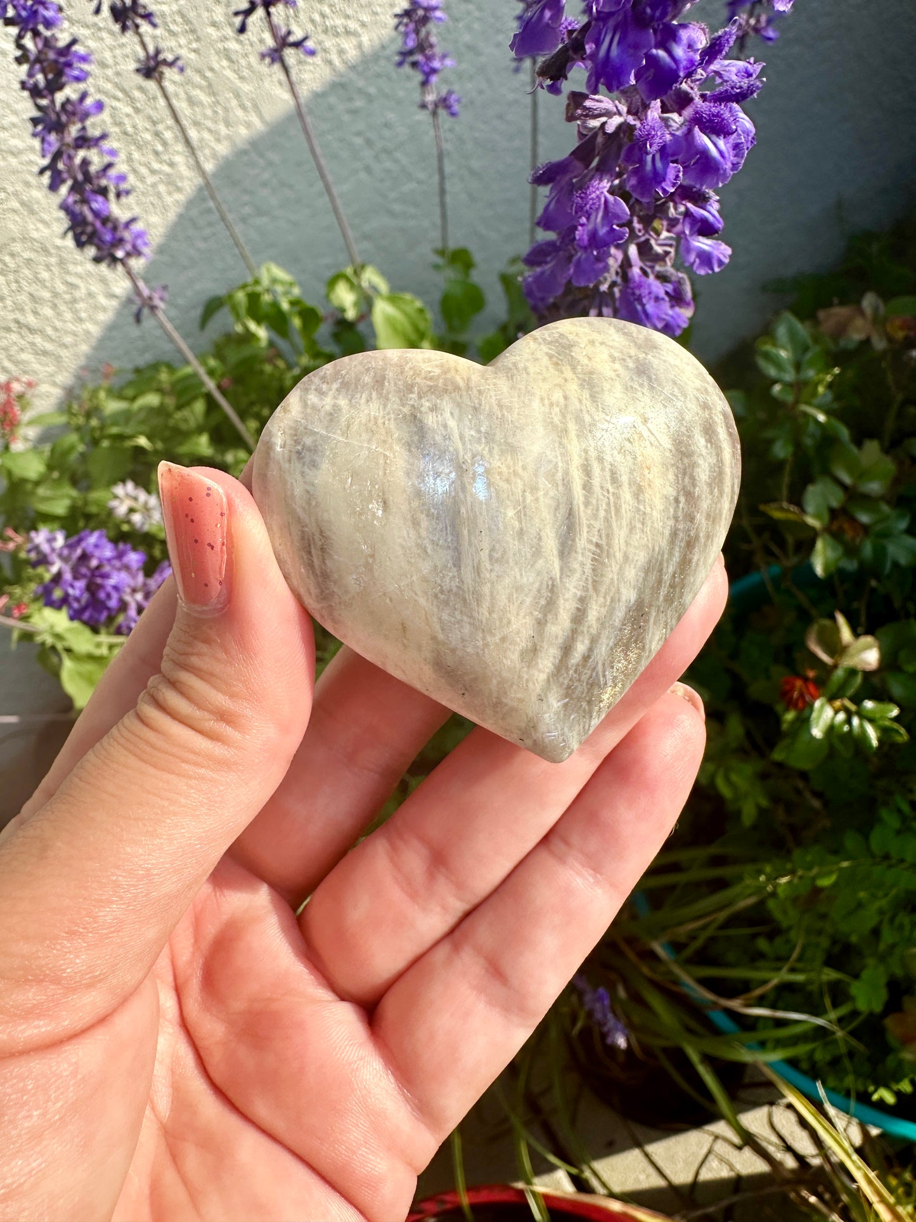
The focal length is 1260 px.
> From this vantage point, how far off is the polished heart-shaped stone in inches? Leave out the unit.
6.3
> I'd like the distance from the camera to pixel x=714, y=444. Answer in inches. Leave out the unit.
6.5
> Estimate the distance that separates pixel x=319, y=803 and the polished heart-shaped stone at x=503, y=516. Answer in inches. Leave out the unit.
2.7
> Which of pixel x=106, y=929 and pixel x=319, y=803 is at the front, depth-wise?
pixel x=106, y=929
